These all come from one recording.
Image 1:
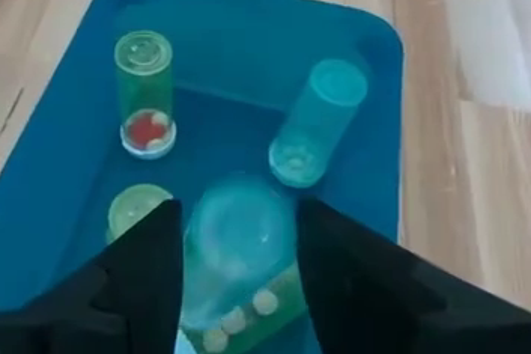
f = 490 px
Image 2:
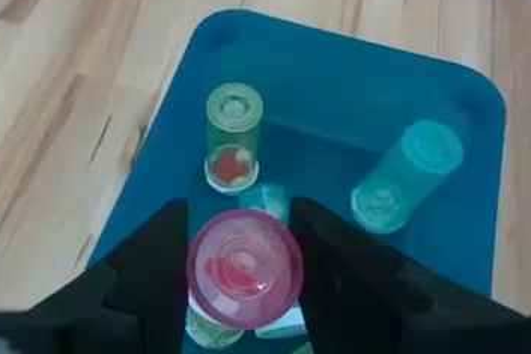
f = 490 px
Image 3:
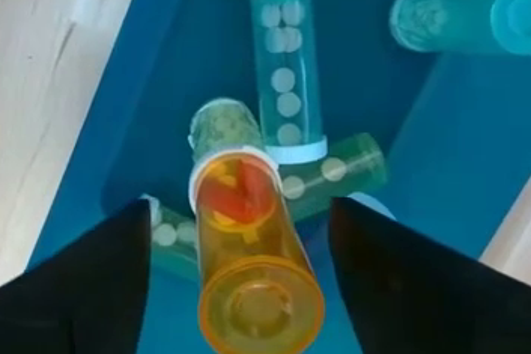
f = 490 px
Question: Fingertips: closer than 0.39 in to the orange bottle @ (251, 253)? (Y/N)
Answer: N

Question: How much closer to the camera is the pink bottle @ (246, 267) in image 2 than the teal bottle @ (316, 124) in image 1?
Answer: 4.0 in

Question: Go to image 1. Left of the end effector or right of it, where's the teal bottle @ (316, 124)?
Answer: Right

